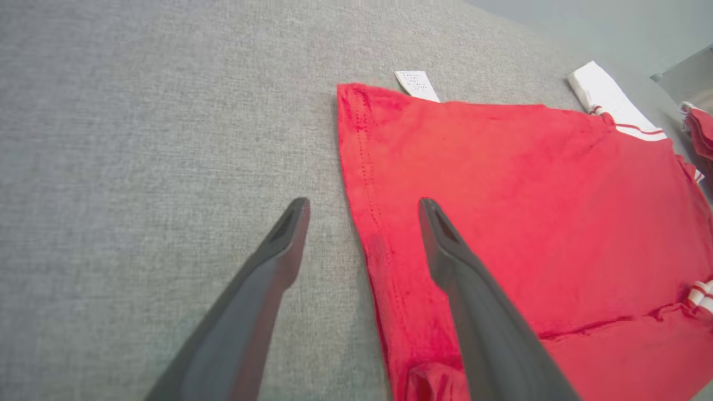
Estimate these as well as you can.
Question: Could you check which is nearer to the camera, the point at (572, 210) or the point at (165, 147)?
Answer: The point at (165, 147), by the look of it.

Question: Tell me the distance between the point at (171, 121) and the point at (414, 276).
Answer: It's about 14 cm.

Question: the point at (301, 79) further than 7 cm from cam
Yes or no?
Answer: yes

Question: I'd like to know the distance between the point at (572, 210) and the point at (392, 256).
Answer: It's about 15 cm.

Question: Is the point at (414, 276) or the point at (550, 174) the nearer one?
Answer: The point at (414, 276) is the nearer one.

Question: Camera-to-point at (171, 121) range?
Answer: I'd say 13 cm.

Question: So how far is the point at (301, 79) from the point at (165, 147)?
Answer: 8 cm or so.

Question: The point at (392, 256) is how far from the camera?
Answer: The camera is 14 cm from the point at (392, 256).

